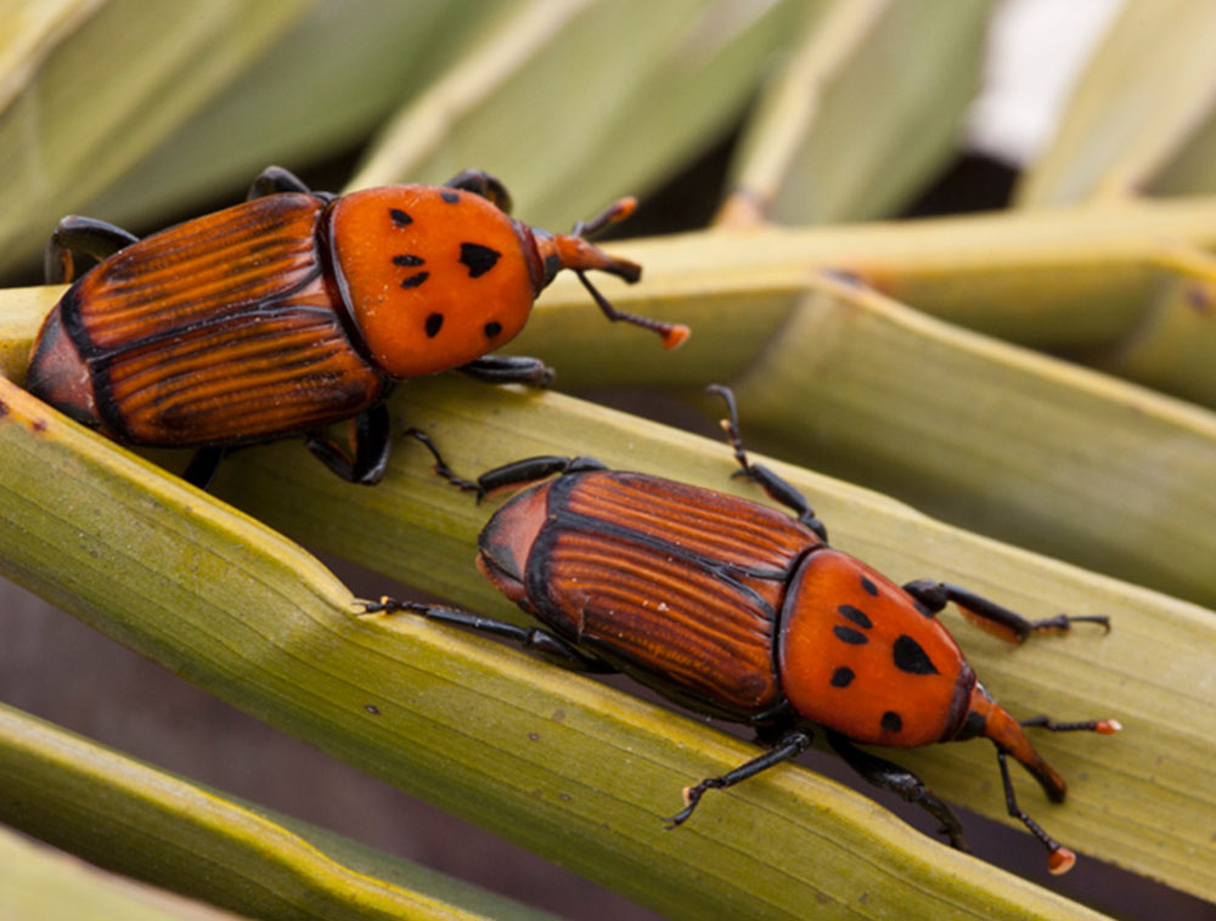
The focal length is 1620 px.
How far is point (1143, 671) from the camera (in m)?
0.079
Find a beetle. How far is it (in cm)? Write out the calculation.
Position in the image: (744, 622)
Opposite edges: (416, 434), (1109, 732)
Span in the image = √((1109 - 416)² + (732 - 434)²) = 754 px
Physical span ≈ 3.9 cm
Depth = focal length × physical span / span in the image = 1620 × 3.9 / 754 = 8.4 cm
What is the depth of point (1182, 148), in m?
0.108
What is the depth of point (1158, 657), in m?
0.079
